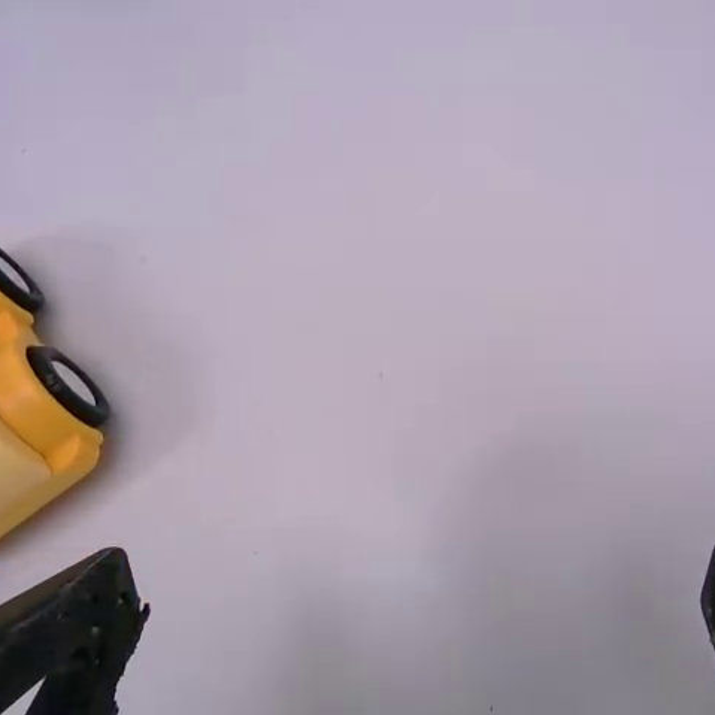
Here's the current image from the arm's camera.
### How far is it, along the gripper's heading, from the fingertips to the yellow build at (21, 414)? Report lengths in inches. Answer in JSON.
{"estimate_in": 2.1}

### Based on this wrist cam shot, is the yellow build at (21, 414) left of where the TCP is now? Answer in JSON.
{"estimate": true}

